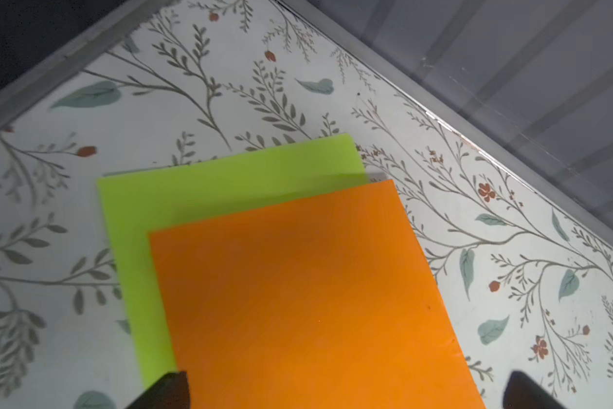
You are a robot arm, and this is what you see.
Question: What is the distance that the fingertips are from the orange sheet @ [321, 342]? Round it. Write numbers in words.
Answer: Three inches

